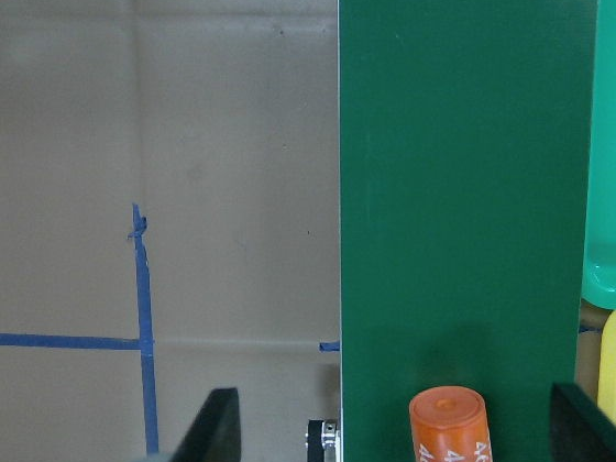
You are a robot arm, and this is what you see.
Along the gripper's axis, how far is the orange cylinder at (448,414) ahead of the jaws? -> roughly 120 mm
How far does the orange cylinder at (448,414) sit to either side of the jaws? -> right: 40 mm
My hand camera: how far up or down to the orange cylinder at (448,414) from my aim? -> down: 66 mm
